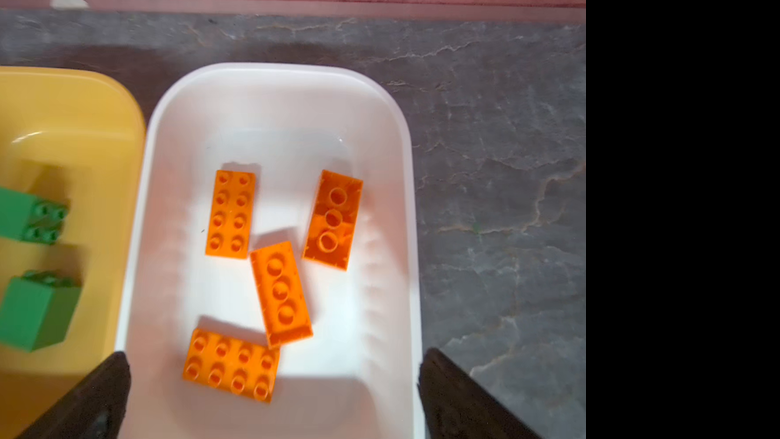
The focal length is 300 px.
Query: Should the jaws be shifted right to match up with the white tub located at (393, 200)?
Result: yes
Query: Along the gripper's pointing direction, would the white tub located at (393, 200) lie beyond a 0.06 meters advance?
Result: yes
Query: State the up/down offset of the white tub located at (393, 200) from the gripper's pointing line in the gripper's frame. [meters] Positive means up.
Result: 0.002
